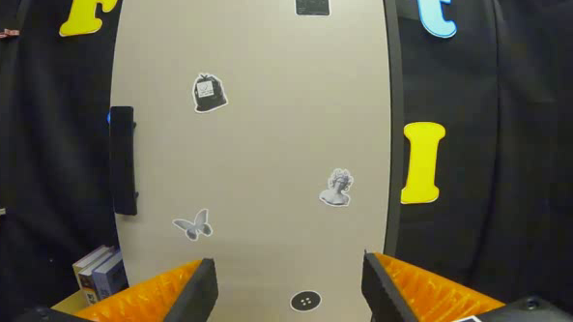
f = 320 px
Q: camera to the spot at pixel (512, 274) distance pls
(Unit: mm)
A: 770 mm.
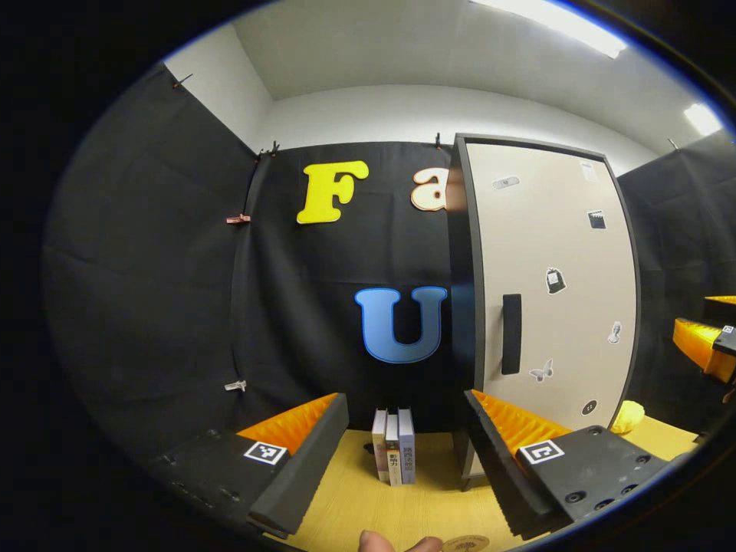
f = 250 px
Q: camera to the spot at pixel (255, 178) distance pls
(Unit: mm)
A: 973 mm.
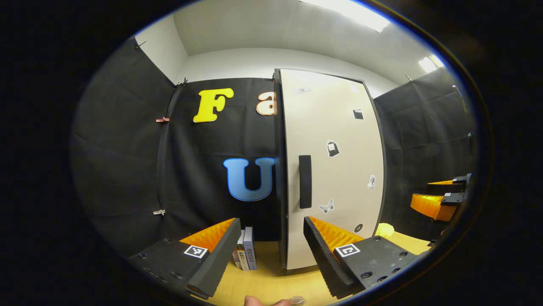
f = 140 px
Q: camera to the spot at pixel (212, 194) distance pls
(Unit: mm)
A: 770 mm.
